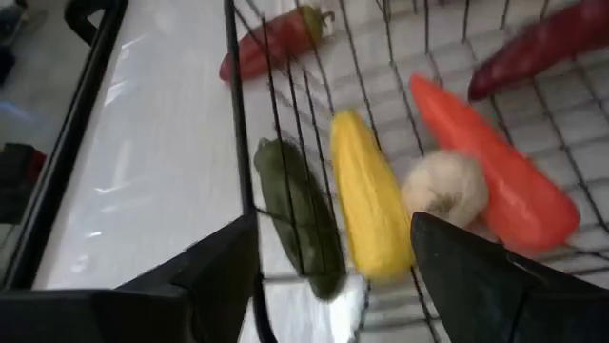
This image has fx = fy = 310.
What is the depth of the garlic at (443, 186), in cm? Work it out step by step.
Actual span ≈ 4.5 cm
Edges: (405, 178), (488, 196)
Apparent span = √((488 - 405)² + (196 - 178)²) = 85 px
Depth = focal length · actual span / apparent span = 310 · 4.5 / 85 = 16.4 cm
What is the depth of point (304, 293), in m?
0.22
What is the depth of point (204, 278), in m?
0.06
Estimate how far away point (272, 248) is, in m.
0.24
